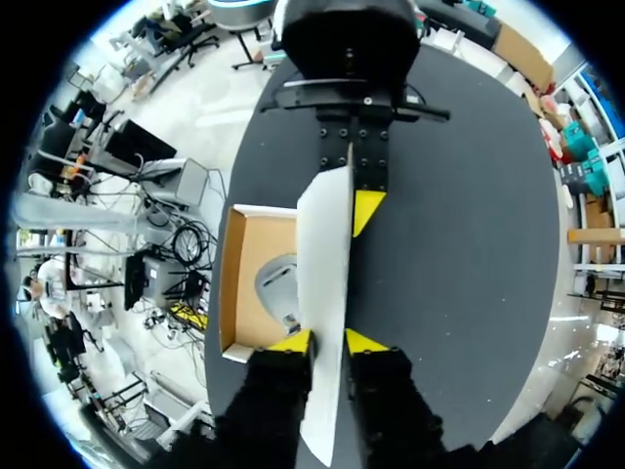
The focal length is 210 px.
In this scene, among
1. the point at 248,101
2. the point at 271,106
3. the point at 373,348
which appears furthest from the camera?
the point at 248,101

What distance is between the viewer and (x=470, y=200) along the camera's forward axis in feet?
0.84

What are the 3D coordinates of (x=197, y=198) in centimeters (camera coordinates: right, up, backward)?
(-70.9, 28.4, -93.7)

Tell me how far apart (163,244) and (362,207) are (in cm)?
127.8

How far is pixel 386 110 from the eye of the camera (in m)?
0.10

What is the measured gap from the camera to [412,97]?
0.11 metres

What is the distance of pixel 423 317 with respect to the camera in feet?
0.83

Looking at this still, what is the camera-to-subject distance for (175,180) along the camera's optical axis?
76.0 cm

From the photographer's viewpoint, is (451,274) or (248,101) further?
(248,101)

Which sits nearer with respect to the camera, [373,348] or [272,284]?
[373,348]

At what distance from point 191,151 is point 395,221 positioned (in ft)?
4.96

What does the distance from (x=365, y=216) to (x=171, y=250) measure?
1.22m

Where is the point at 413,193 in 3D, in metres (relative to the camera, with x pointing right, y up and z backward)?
(0.121, 0.079, -0.261)

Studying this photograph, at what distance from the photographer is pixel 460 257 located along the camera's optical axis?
254mm

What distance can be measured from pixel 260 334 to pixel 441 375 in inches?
11.55

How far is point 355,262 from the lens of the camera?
10.32 inches

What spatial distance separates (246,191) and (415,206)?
241mm

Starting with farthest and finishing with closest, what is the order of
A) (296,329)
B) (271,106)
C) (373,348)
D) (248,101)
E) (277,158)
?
(248,101), (277,158), (296,329), (271,106), (373,348)

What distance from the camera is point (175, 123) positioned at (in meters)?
1.15

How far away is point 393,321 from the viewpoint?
0.26 meters

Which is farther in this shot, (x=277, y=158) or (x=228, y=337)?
(x=277, y=158)

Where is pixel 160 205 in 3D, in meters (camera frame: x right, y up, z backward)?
(-0.927, 0.250, -0.842)

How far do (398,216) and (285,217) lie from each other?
150 millimetres
